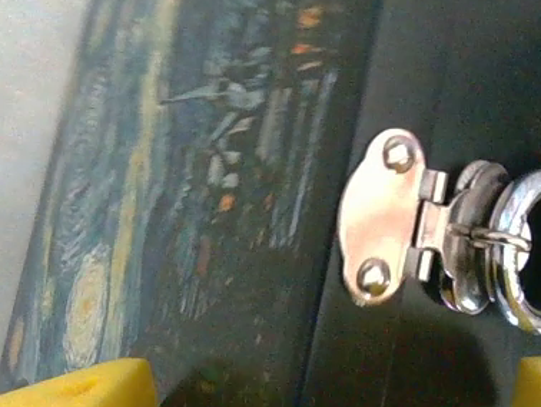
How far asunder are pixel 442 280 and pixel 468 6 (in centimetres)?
4.3

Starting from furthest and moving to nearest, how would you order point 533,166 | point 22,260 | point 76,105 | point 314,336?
1. point 22,260
2. point 76,105
3. point 533,166
4. point 314,336

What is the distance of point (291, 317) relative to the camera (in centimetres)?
7.8

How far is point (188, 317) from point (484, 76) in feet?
0.21

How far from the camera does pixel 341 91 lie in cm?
7.7

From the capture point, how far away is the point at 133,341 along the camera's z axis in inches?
4.58

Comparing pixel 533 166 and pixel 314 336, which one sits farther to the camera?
pixel 533 166

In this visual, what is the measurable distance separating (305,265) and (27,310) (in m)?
0.15

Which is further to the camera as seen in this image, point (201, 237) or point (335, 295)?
point (201, 237)

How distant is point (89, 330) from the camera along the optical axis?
5.47 inches

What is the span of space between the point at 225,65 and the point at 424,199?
0.152 feet

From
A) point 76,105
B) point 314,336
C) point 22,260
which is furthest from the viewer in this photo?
point 22,260

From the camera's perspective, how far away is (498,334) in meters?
0.09

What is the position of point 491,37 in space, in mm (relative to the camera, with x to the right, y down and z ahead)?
(37, -27, 88)

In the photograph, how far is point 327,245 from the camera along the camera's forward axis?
7.6 centimetres

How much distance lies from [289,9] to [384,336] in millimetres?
53

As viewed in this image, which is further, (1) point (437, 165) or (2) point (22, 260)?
(2) point (22, 260)

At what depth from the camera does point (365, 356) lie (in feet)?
0.26

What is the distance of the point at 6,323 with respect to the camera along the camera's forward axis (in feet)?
0.72

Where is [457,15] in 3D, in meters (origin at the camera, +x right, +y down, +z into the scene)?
(0.029, -0.029, 0.084)

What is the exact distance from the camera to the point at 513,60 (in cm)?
9.2

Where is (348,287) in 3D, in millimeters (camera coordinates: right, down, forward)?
(11, 11, 77)

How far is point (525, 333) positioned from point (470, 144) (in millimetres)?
38
